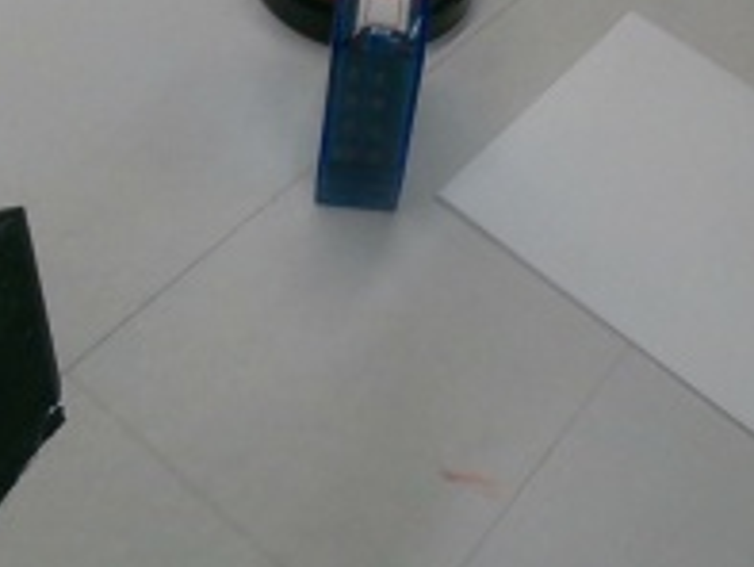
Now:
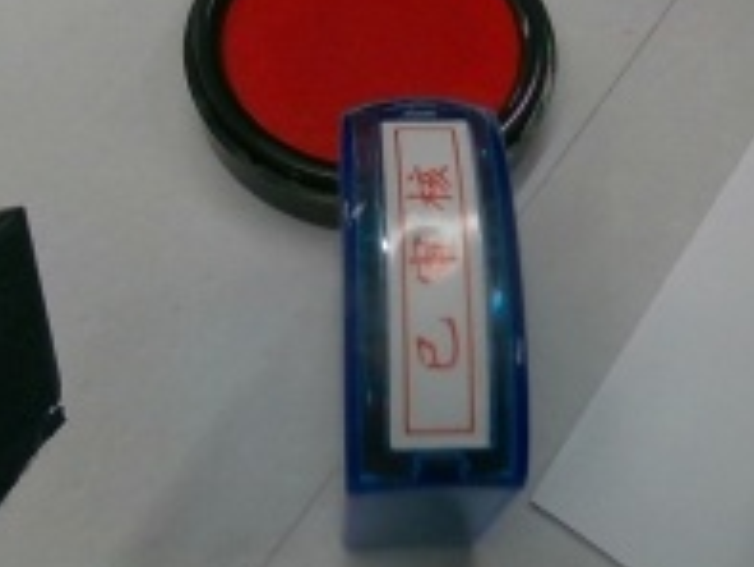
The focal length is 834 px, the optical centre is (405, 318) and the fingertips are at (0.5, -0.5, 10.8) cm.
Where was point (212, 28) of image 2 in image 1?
out of view
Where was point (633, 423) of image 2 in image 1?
[506, 167]
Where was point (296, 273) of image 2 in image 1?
[301, 67]
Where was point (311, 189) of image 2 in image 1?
[317, 12]
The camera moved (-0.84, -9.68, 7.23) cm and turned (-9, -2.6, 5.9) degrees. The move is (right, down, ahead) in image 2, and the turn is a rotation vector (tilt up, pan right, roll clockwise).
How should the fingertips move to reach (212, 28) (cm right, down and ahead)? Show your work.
In image 1: out of view, so can't triangulate
Estimated depth ≈ 15.4 cm
Right of the camera = (x - centre x) * depth / focal length = (212 - 405) * 15.4 / 834 = -3.6 cm
Down from the camera = (y - centre y) * depth / focal length = (28 - 318) * 15.4 / 834 = -5.4 cm
Offset = (right, down, depth) - fingertips = (-3.6, -5.4, 15.4) - (0.5, -0.5, 10.8) = (-4.1, -4.9, 4.6) cm
Is that point where the fingertips would close? no
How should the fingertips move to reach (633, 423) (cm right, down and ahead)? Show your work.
In image 1: (506, 167)
Lens distortion: small
Without the rotation = (506, 167) rotated by (9, 2.6, -5.9) degrees = (526, 13)
Shift in y = 13 - 423 = -410 px
Pixels from centre = 13 - 318 = -305 px
Depth = (focal length * move down - pixels from centre * move ahead) / shift = (834 * (-9.68) - (-305) * 7.23) / (-410) = (-8073.12 - (-2205.15)) / (-410) = -5867.97 / (-410) = 14.3 cm
Right of the camera = (x - centre x) * depth / focal length = (633 - 405) * 14.3 / 834 = 3.9 cm
Down from the camera = (y - centre y) * depth / focal length = (423 - 318) * 14.3 / 834 = 1.8 cm
Offset = (right, down, depth) - fingertips = (3.9, 1.8, 14.3) - (0.5, -0.5, 10.8) = (3.4, 2.3, 3.5) cm
Is that point where the fingertips would close? no
